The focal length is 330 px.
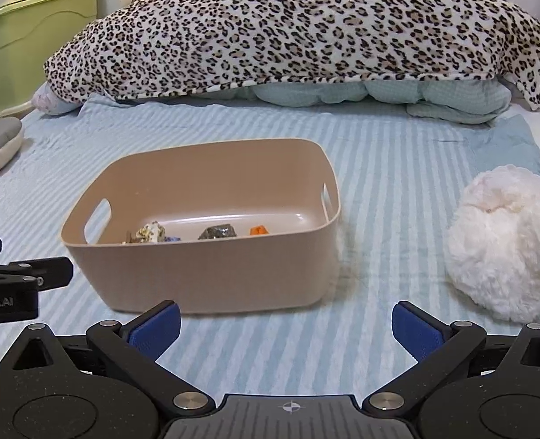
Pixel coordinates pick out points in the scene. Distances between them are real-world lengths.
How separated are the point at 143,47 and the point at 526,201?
3.225 ft

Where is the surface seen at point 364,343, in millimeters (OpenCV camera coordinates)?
(96, 127, 317)

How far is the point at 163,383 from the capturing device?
0.064 metres

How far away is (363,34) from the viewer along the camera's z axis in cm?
65.8

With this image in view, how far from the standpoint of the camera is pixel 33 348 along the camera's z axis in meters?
0.072

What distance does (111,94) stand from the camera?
0.922 metres

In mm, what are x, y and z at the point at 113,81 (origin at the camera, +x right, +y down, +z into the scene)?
(-493, -429, 894)

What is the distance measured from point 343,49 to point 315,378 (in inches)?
27.16

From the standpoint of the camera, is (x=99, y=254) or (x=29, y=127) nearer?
(x=99, y=254)

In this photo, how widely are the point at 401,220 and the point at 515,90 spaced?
0.591 m

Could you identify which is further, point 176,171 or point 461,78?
point 461,78

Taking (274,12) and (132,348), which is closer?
(132,348)

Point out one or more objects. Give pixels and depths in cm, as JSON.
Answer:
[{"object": "white fluffy plush", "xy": [511, 244], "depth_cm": 29.1}]

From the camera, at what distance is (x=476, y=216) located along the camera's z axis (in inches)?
13.35

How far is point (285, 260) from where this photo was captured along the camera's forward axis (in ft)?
0.983

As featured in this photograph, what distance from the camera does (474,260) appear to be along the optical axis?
30.0cm

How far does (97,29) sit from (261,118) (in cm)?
68.0

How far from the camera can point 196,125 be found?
2.555 ft
